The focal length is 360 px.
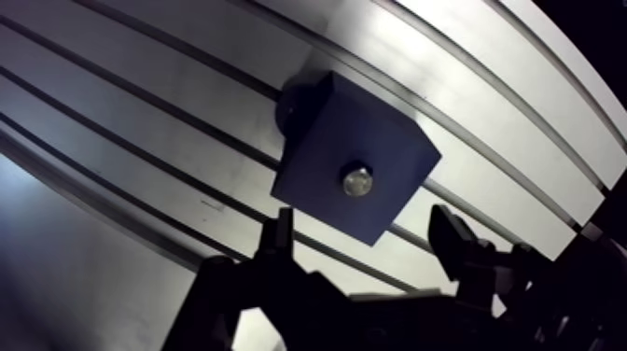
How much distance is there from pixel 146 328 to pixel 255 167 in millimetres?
251

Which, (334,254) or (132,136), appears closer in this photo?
(132,136)

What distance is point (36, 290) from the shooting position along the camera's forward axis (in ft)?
1.21

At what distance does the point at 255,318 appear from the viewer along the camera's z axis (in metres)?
0.35

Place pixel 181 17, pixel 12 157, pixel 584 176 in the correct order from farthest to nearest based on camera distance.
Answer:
pixel 12 157, pixel 584 176, pixel 181 17

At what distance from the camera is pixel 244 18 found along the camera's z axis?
23.4cm

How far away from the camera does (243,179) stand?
291 millimetres

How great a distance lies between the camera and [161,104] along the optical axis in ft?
0.89

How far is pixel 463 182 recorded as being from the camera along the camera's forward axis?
0.28 m

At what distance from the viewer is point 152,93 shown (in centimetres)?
26.7

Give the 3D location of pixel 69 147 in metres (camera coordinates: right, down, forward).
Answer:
(-0.219, -0.030, 0.288)

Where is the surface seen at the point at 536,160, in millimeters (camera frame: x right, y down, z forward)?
(207, -17, 263)

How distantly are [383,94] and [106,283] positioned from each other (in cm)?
33.8

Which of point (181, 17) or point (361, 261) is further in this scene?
point (361, 261)

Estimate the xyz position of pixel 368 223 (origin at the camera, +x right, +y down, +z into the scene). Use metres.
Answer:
(0.042, 0.027, 0.218)

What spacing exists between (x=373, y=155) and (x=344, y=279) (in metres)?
0.17

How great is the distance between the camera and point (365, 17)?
0.23 metres

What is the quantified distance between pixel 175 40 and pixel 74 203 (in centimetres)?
18.8

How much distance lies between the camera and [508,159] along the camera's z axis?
0.868 feet

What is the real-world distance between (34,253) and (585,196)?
2.011 feet

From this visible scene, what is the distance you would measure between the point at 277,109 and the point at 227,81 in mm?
44

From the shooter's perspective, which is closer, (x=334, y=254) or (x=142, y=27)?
(x=142, y=27)

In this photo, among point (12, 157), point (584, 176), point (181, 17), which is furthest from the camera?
point (12, 157)
